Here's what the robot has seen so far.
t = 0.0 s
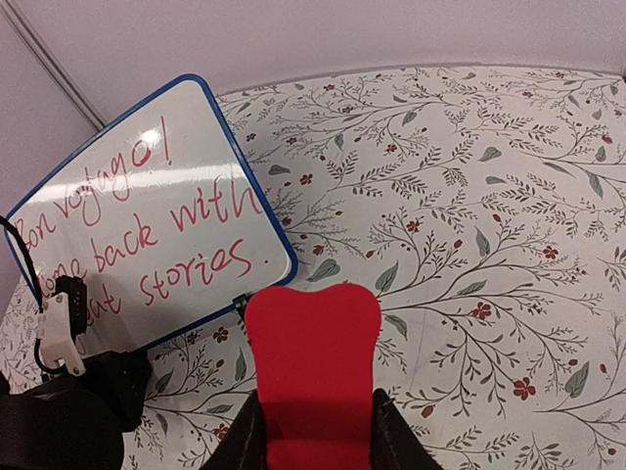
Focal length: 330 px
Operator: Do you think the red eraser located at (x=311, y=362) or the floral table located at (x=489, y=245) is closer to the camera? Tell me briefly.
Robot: The red eraser sits closer.
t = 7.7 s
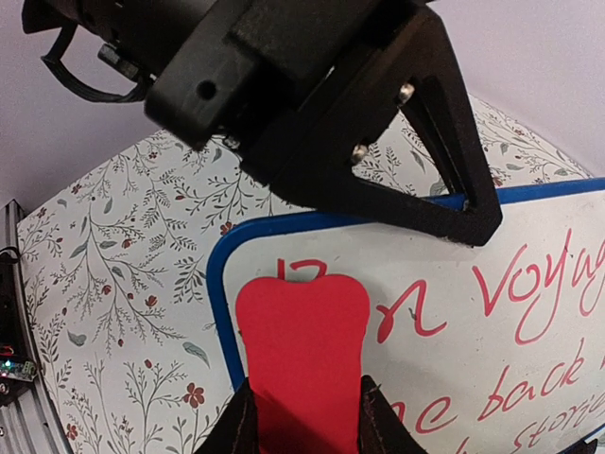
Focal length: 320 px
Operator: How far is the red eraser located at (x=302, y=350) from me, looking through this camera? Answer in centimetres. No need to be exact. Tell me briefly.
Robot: I'd estimate 9 centimetres.
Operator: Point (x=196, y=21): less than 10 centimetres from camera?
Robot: yes
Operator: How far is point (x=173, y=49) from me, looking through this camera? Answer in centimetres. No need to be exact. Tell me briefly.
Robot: I'd estimate 7 centimetres.
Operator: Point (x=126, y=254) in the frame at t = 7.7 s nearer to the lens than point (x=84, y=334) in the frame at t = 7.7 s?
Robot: no
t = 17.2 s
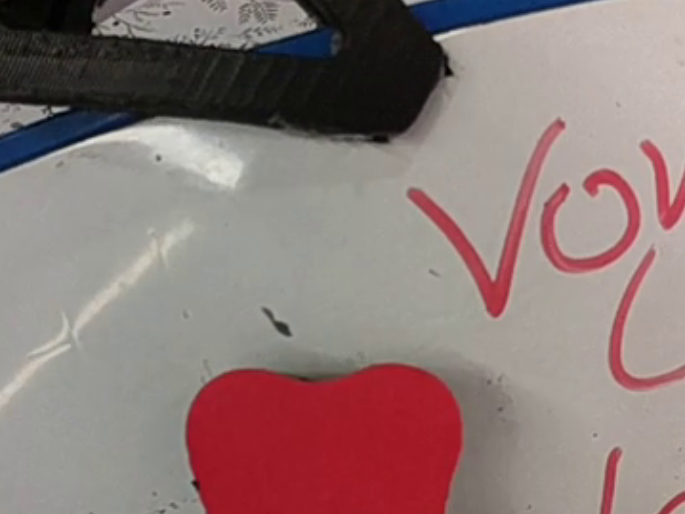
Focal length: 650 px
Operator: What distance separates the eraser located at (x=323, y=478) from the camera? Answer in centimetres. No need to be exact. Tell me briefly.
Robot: About 8 centimetres.
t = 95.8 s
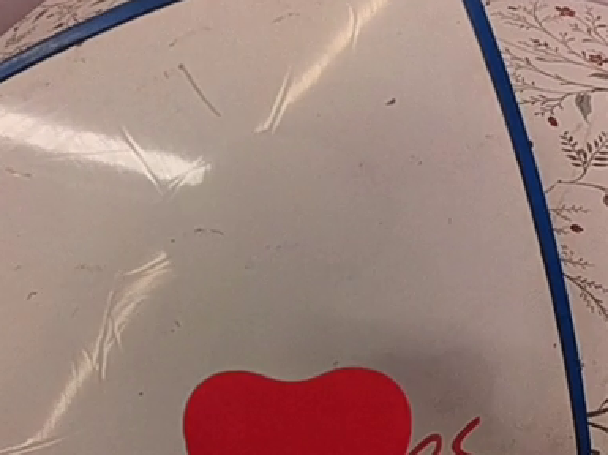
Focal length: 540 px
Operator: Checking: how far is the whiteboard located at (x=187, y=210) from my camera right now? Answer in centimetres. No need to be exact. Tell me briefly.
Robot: The camera is 15 centimetres from the whiteboard located at (x=187, y=210).
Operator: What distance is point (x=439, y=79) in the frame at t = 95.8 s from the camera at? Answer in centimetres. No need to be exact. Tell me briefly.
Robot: Approximately 15 centimetres.
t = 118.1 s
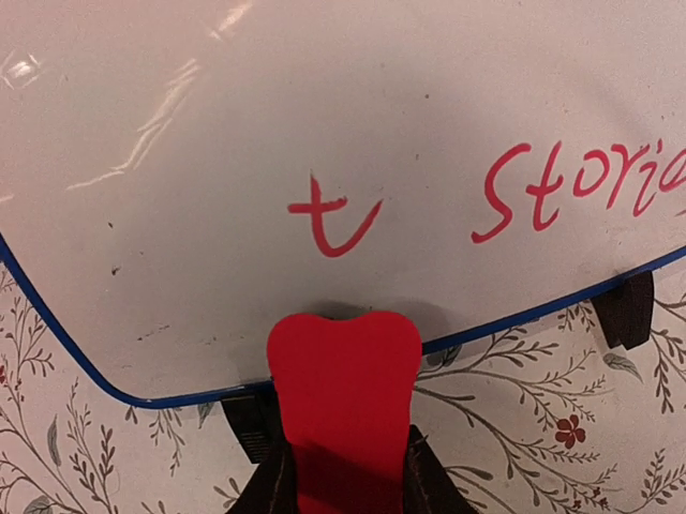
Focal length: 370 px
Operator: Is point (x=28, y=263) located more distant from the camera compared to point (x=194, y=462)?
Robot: no
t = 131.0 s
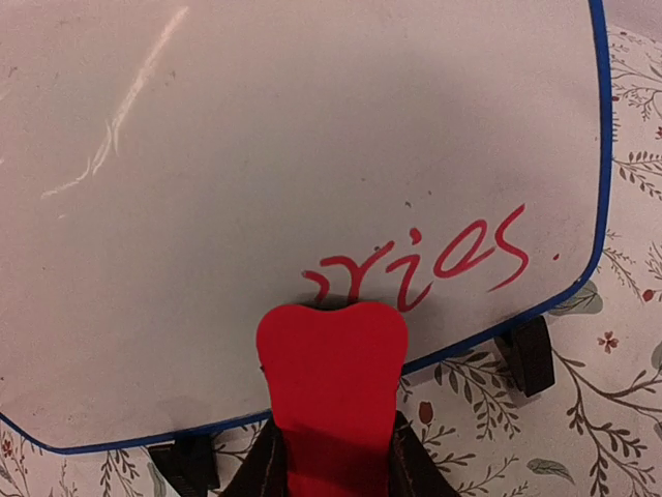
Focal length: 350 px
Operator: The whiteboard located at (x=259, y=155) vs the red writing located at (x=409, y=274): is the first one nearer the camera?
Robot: yes
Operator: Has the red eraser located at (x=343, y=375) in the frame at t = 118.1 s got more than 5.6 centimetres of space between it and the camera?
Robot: yes
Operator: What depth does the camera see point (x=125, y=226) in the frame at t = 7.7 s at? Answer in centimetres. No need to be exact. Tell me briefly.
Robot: That's 32 centimetres.
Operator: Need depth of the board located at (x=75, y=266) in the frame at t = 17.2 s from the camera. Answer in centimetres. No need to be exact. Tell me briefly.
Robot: Roughly 10 centimetres.
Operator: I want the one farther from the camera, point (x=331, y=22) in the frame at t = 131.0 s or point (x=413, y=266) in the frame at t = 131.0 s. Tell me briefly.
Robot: The farther one is point (x=413, y=266) in the frame at t = 131.0 s.
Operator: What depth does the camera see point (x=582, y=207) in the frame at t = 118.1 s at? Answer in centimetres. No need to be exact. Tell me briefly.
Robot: The depth is 10 centimetres.
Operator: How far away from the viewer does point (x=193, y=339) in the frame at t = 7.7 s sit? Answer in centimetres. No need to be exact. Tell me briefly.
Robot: Around 25 centimetres.
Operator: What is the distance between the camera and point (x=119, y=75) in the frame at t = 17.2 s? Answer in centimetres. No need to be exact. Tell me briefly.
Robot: Depth: 8 centimetres.
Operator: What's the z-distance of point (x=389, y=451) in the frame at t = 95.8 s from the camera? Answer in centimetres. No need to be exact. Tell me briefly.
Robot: That's 8 centimetres.
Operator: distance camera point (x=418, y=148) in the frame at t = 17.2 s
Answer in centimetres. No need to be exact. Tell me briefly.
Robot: Maybe 10 centimetres.
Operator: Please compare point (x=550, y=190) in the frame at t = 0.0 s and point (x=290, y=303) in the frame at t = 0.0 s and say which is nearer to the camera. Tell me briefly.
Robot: Point (x=290, y=303) in the frame at t = 0.0 s is nearer the lens.
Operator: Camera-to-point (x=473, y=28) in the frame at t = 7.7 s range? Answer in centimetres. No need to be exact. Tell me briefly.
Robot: 42 centimetres or so.
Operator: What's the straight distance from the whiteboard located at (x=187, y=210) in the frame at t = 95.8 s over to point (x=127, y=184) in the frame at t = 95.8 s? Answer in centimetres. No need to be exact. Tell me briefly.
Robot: It comes to 2 centimetres.
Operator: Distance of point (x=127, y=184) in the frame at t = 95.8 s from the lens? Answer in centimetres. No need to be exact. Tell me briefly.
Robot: It's roughly 14 centimetres from the lens.
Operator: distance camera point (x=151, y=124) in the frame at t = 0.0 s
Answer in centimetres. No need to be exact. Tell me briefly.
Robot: 27 centimetres from the camera.
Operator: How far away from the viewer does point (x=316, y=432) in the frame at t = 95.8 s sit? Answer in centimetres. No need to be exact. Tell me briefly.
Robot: 8 centimetres from the camera.
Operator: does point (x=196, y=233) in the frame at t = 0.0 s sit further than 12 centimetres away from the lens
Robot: yes
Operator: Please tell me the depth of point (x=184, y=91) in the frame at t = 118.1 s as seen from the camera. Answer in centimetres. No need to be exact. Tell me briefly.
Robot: 7 centimetres from the camera.
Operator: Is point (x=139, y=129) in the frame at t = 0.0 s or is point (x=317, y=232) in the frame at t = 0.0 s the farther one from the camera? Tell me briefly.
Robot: Point (x=317, y=232) in the frame at t = 0.0 s is further.
